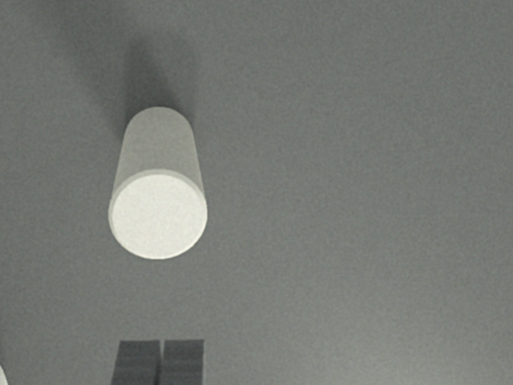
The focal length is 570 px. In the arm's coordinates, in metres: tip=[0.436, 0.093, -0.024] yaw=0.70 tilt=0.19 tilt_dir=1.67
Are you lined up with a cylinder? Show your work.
Cylinder: pixel (158, 187)
Where the gripper would land: (163, 188)
Offset right in the picture ~ -0.001 m
Offset up in the picture ~ 0.000 m
Picture right, in the arm's axes = (cos(yaw), sin(yaw)) = (cos(0.70), sin(0.70)) = (0.765, 0.644)
Picture up, in the arm's axes = (-sin(yaw), cos(yaw)) = (-0.644, 0.765)
Move = offset right * picture right + offset up * picture up = -0.001 * (0.765, 0.644) + 0.000 * (-0.644, 0.765) = (-0.001, -0.001) m
Target = tip + move = (0.436, 0.093) + (-0.001, -0.001) = (0.435, 0.092) m
Distance to move = sqrt((-0.001)**2 + (-0.001)**2) = 0.001 m
Lined up (within 0.02 m)? 0.001 < 0.02, so yes
